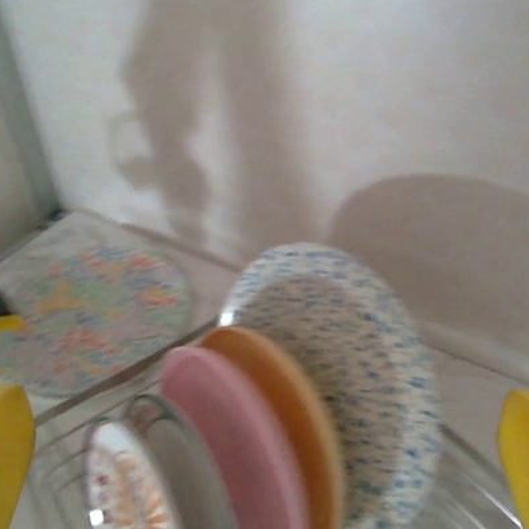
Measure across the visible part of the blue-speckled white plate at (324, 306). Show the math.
Actual size ≈ 23.5 cm
Opposite edges: (272, 250), (426, 498)
Size in the image = √((426 − 272)² + (498 − 250)²) = 292 px
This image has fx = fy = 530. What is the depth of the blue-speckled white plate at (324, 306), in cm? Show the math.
Distance = focal length × actual size / size in the image = 530 × 23.5 / 292 = 42.7 cm
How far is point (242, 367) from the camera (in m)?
0.410
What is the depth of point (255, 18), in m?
0.526
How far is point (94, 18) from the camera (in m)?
0.649
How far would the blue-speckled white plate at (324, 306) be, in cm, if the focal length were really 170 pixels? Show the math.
Distance = focal length × actual size / size in the image = 170 × 23.5 / 292 = 13.7 cm
